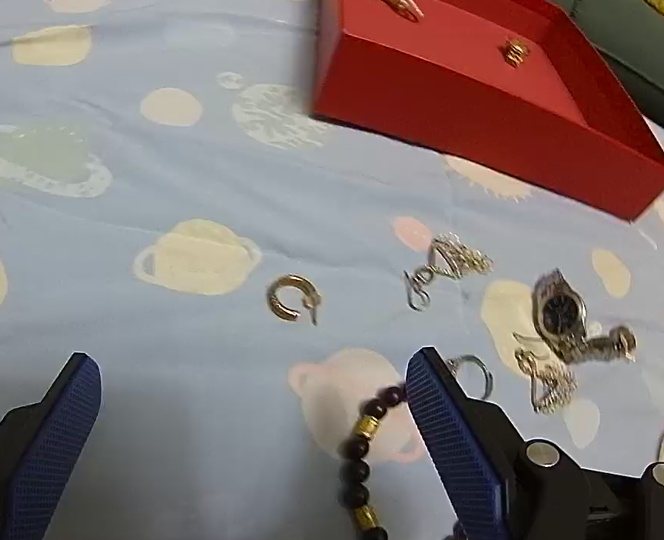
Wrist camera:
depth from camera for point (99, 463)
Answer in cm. Point (99, 463) sits about 12.0 cm away.
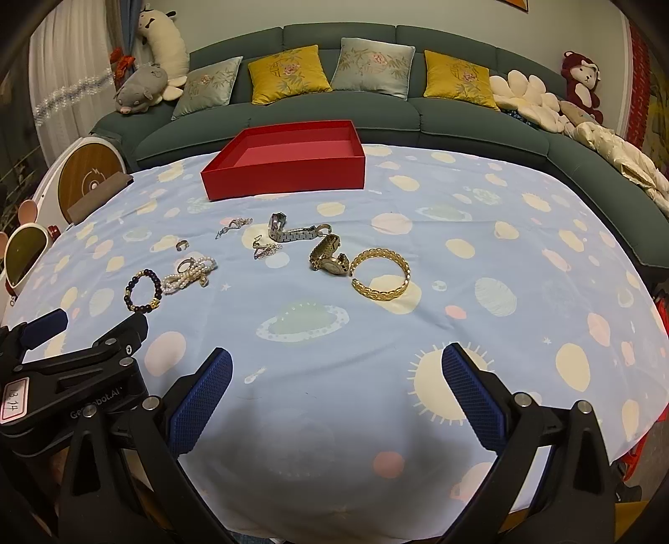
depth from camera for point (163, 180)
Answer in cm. Point (163, 180) sits about 44.5 cm away.
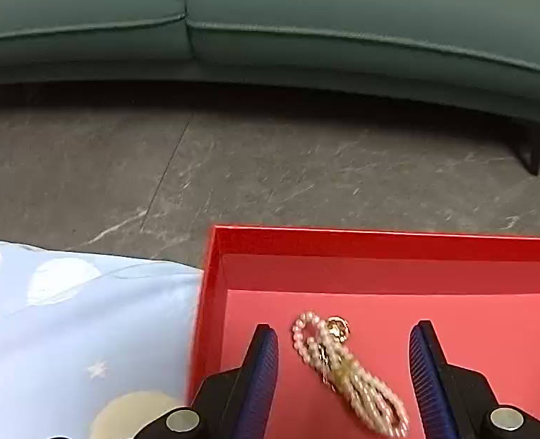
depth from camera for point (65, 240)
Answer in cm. Point (65, 240) sits about 73.8 cm away.
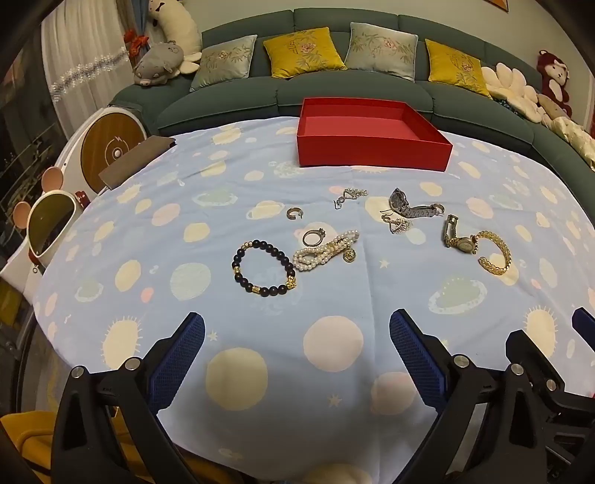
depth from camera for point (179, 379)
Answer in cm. Point (179, 379) sits about 7.7 cm away.
